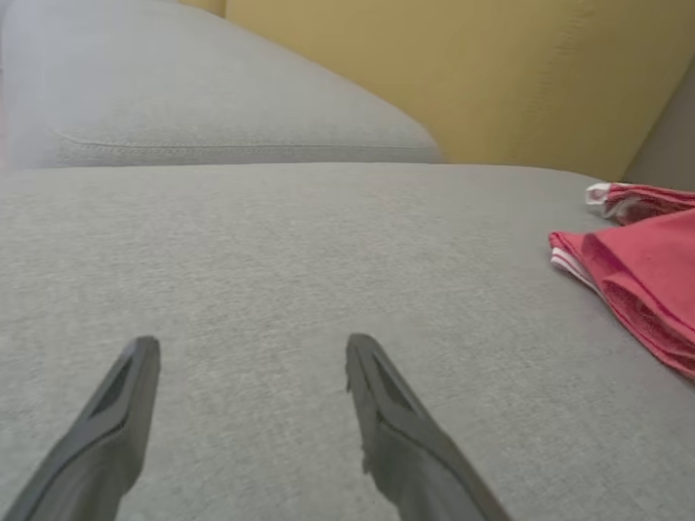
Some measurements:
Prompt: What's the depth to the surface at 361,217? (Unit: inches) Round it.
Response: 12in

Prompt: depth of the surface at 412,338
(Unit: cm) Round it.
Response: 21cm

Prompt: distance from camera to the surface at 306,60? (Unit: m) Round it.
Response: 0.89m

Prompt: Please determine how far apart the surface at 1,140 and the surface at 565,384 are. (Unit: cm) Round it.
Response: 139cm

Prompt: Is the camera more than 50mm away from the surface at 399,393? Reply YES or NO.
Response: YES

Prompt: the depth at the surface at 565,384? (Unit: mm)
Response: 214mm

